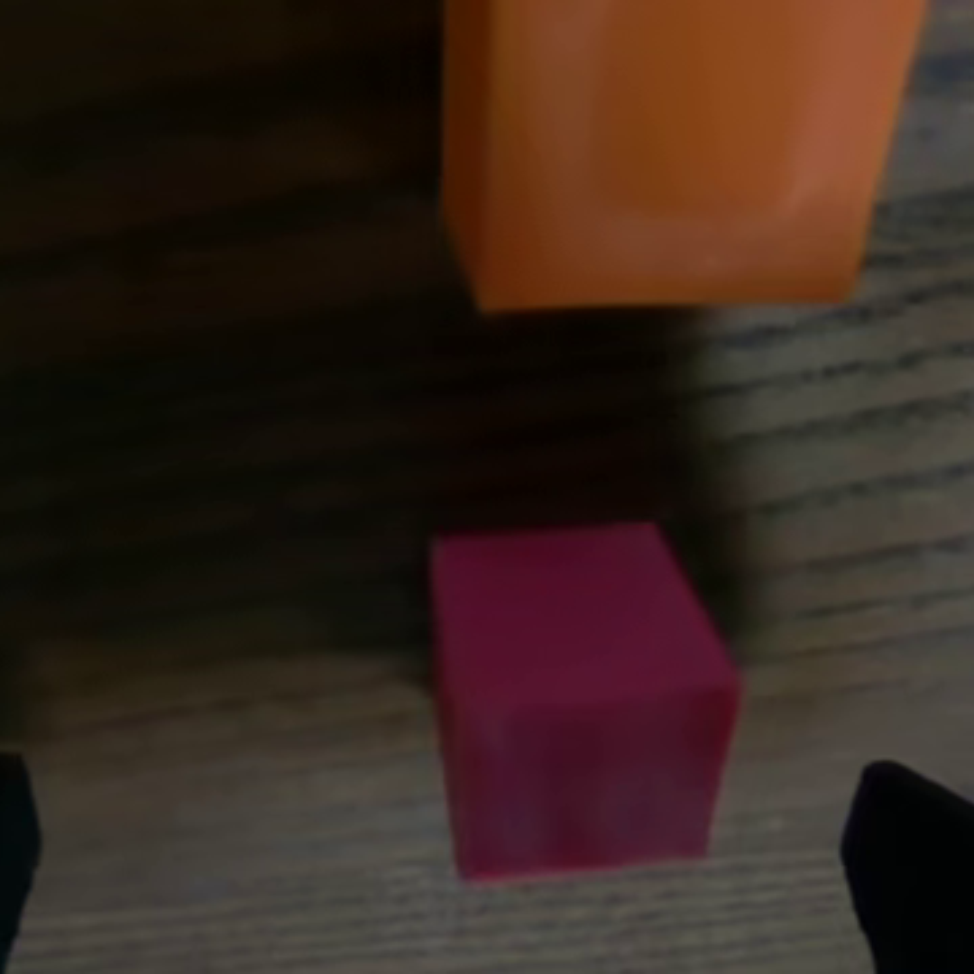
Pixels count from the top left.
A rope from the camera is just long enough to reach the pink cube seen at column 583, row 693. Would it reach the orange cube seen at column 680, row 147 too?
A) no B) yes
B
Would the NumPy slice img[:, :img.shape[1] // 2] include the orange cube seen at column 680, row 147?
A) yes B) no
B
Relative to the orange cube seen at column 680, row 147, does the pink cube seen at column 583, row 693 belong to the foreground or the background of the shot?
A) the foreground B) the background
B
